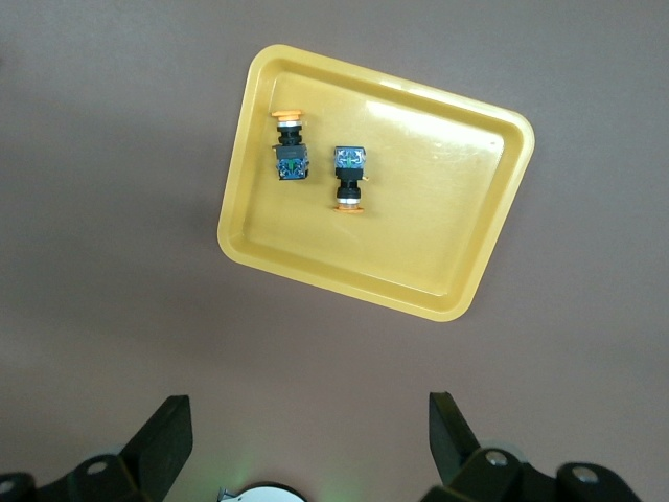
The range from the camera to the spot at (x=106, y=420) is 25.4in.
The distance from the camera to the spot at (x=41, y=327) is 24.0in.
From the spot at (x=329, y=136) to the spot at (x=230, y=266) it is 8.6in.
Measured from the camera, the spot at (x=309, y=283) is 20.4in away.
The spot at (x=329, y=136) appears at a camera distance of 19.4in.
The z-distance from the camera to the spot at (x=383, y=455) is 24.0in.
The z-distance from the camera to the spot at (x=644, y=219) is 18.9in.
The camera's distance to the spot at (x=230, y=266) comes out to 21.7in.
